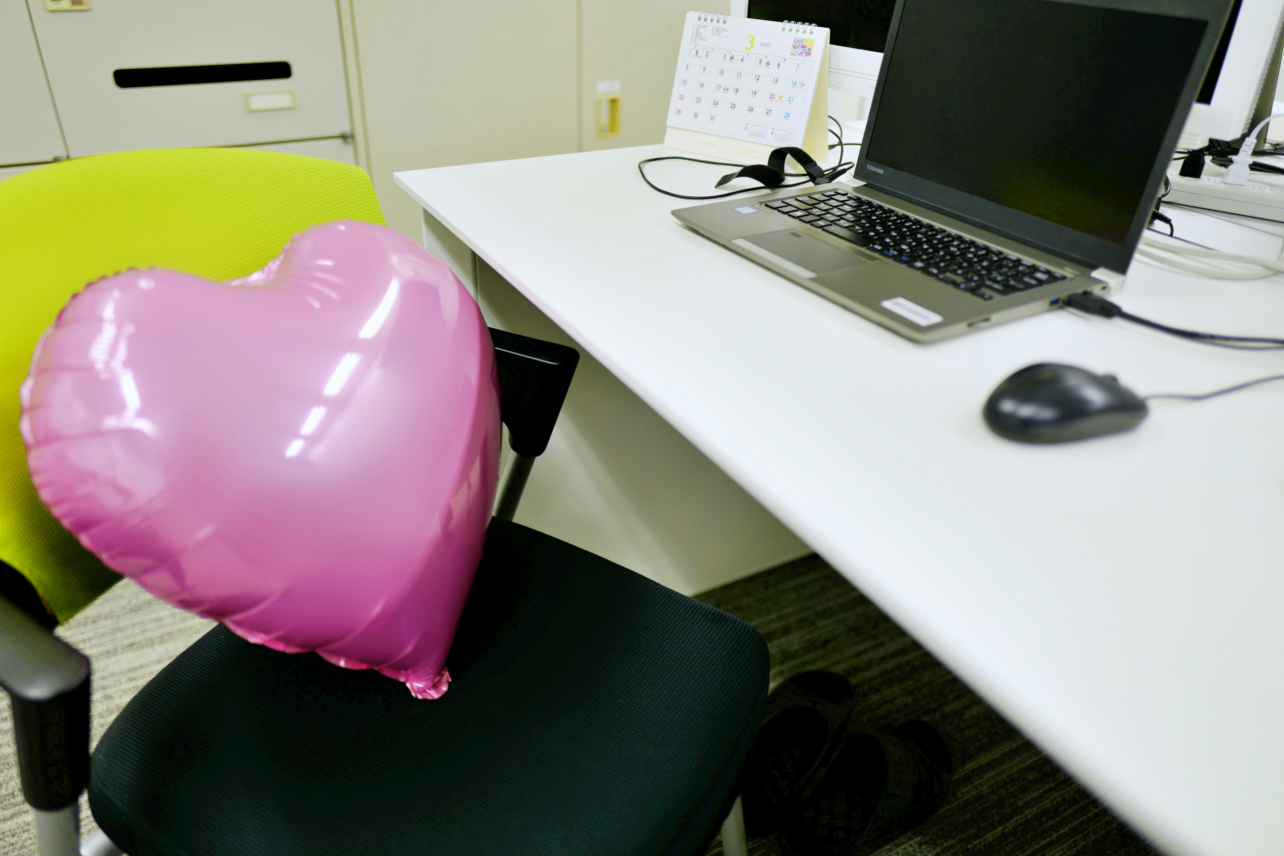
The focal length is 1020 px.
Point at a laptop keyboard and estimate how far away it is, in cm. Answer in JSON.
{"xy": [917, 244], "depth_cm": 90.3}
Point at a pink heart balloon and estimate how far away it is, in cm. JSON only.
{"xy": [280, 444], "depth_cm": 62.9}
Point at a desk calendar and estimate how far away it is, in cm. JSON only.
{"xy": [749, 89], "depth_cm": 121.7}
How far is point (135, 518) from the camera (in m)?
0.598
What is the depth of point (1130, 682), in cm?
53.4
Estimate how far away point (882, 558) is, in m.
0.590
